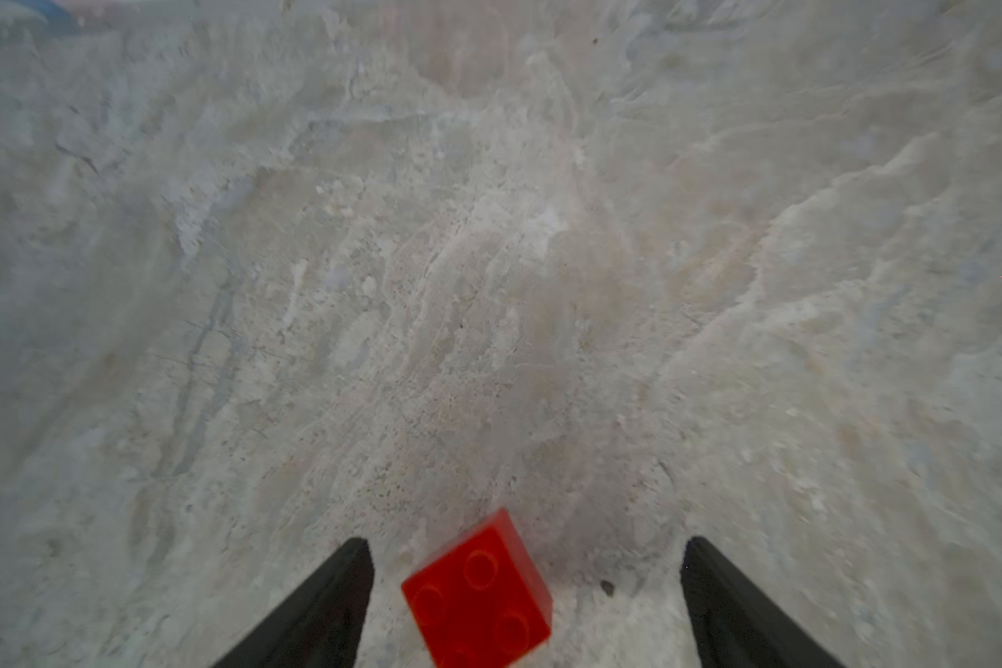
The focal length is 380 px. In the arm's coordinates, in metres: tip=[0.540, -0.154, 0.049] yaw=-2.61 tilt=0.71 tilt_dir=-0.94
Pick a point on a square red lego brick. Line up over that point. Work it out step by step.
Square red lego brick: pixel (479, 596)
Going straight down, the gripper lands at: (535, 526)
Error right in the picture ≈ -0.013 m
Error up in the picture ≈ -0.013 m
Picture right, in the arm's axes = (cos(yaw), sin(yaw)) = (cos(-2.61), sin(-2.61)) = (-0.862, -0.507)
Picture up, in the arm's axes = (-sin(yaw), cos(yaw)) = (0.507, -0.862)
Move = error right · picture right + error up · picture up = -0.013 · (-0.862, -0.507) + (-0.013) · (0.507, -0.862) = (0.005, 0.018) m
Goal = tip + move = (0.540, -0.154) + (0.005, 0.018) = (0.545, -0.136) m
Length of the move = √(0.005² + 0.018²) = 0.019 m
Lined up before moving (within 0.02 m)? 0.019 < 0.02, so yes
